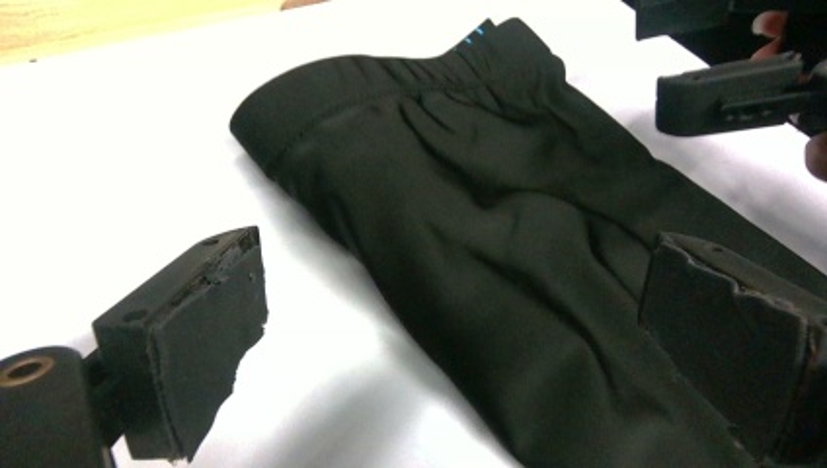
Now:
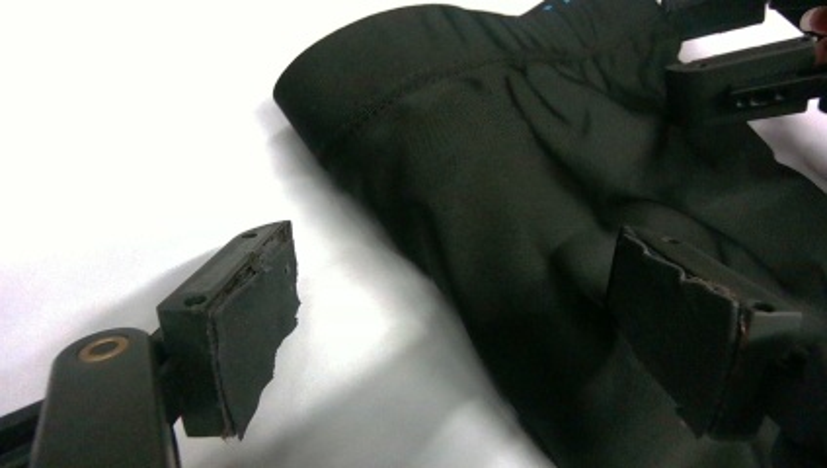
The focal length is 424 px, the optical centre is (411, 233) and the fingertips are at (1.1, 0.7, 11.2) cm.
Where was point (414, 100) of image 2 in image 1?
[329, 124]
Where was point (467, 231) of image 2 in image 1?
[376, 219]
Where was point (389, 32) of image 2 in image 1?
[311, 77]
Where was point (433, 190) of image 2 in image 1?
[346, 188]
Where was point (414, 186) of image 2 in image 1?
[331, 186]
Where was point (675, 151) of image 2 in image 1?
[563, 153]
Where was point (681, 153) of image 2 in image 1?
[568, 154]
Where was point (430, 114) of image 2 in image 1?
[340, 133]
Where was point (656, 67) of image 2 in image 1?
[545, 90]
